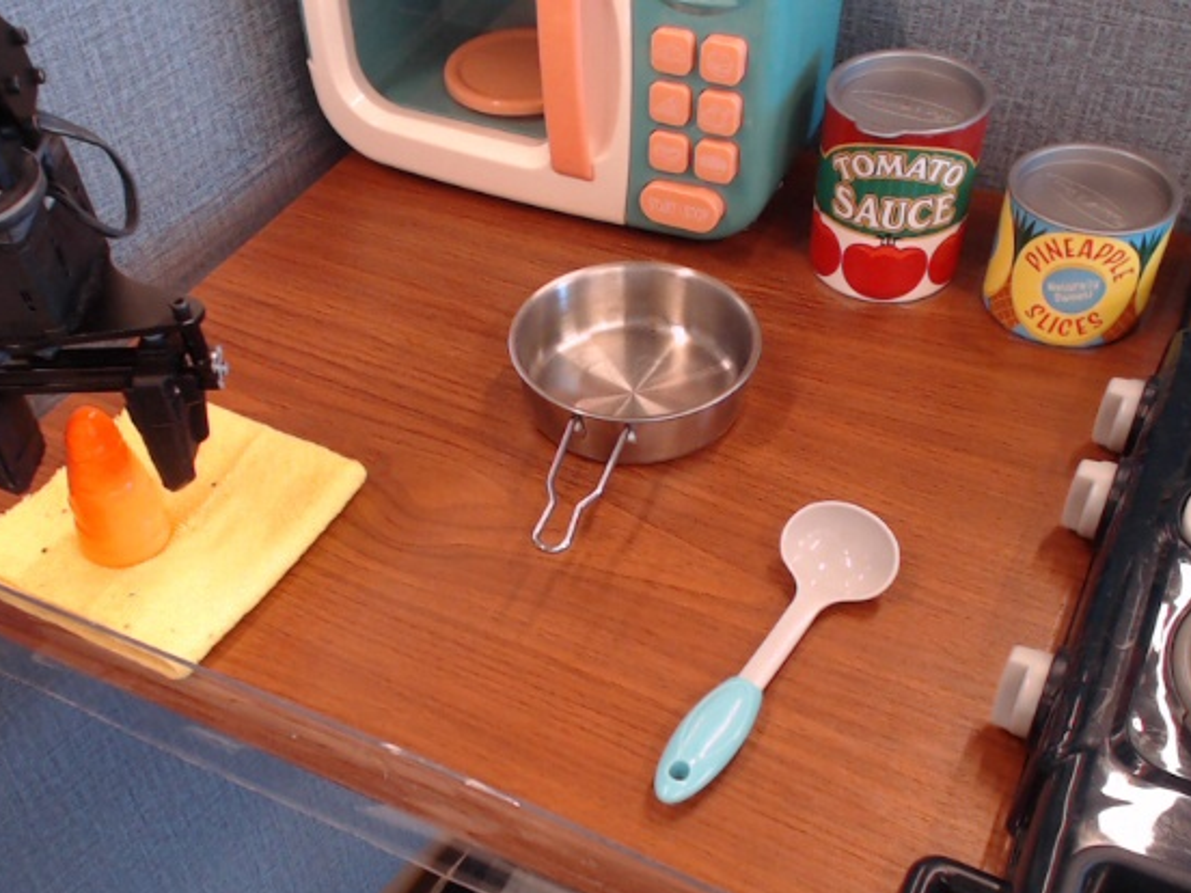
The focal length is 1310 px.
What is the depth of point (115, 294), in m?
0.391
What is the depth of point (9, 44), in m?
0.348
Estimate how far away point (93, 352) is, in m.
0.402
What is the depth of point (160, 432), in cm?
40.2
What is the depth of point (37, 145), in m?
0.368
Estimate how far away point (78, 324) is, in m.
0.383
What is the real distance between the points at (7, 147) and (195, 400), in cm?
9.8
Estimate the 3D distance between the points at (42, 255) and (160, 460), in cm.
7.4
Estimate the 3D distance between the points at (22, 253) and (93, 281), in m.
0.038
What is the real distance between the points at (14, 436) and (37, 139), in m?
0.104
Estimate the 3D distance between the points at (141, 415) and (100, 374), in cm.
1.8
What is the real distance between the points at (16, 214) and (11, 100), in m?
0.029
